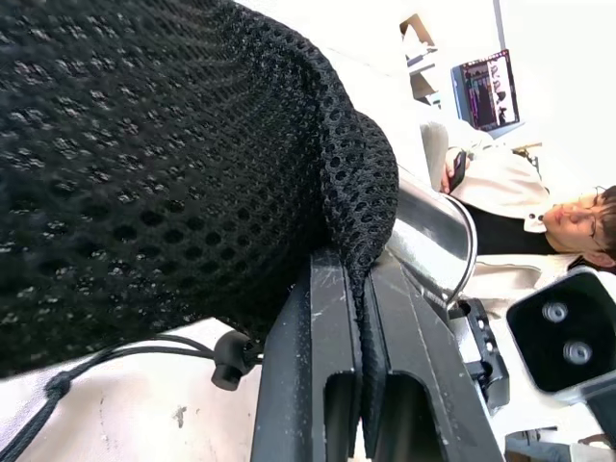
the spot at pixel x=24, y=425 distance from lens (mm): 116
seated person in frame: yes
